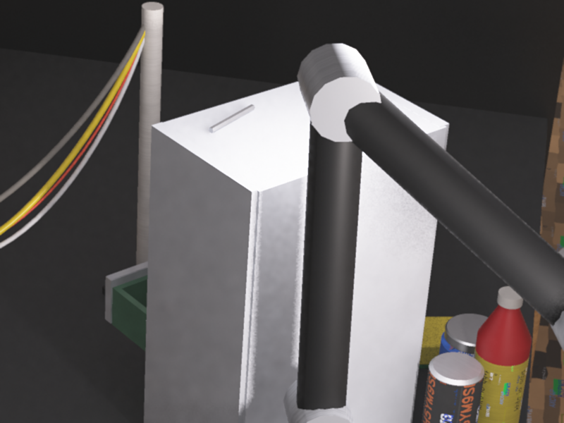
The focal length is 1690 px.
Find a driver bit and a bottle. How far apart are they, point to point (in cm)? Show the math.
Driver bit: pixel (231, 118), depth ≈ 185.6 cm
Bottle: pixel (503, 359), depth ≈ 200.9 cm
Offset in the image plane ≈ 42.3 cm
Depth offset = 200.9 - 185.6 = 15.3 cm
Straight-line distance = √(offset in the image plane² + depth offset²) = √(42.3² + 15.3²) = 45.0 cm
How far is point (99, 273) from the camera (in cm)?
236.3
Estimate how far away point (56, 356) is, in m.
2.185
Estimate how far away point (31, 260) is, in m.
2.382
